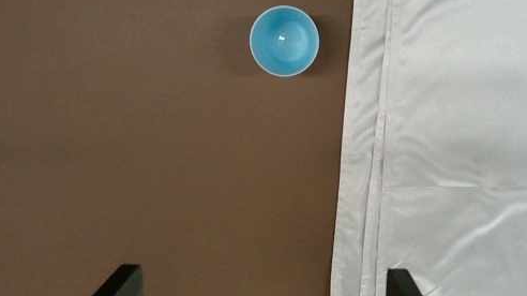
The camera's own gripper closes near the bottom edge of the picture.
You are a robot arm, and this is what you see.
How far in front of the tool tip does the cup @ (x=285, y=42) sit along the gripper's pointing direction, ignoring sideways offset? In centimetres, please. 37.8
